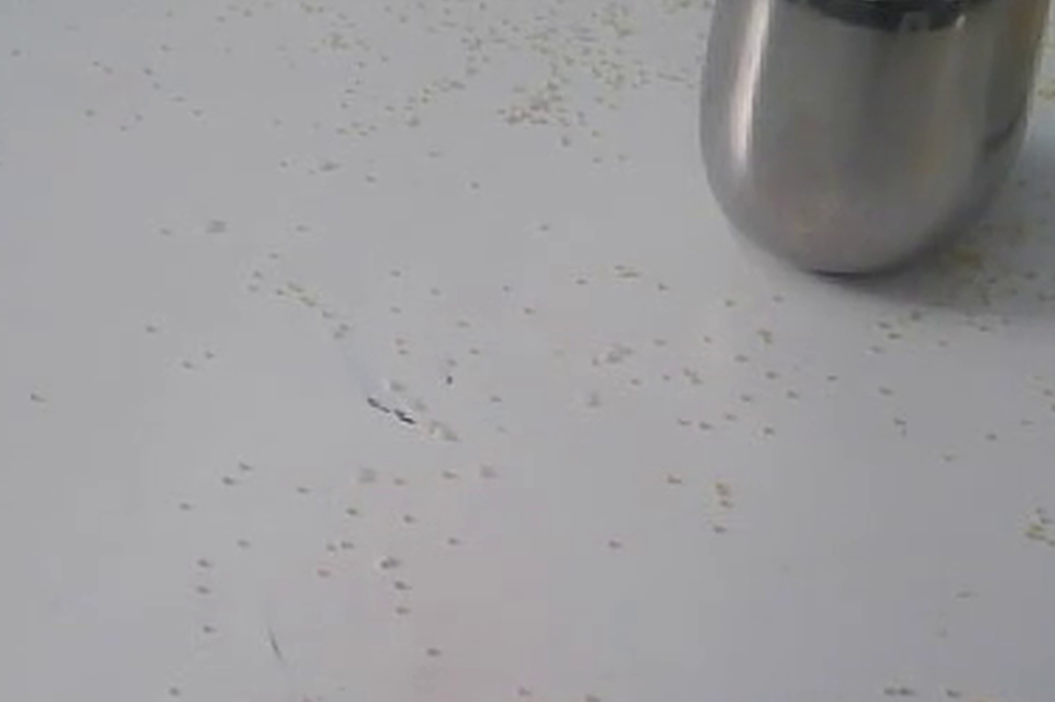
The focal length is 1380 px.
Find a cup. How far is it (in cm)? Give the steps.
Position in the image: (871, 51)
Endpoints: (702, 101), (1031, 101)
Size in pixels = 1031 - 702 = 329 px
Real size ≈ 7.1 cm
Distance from the camera = focal length * real size / size in pixels = 1380 * 7.1 / 329 = 29.8 cm
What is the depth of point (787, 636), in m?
0.271
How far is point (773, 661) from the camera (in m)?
0.268
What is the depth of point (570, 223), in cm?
36.1
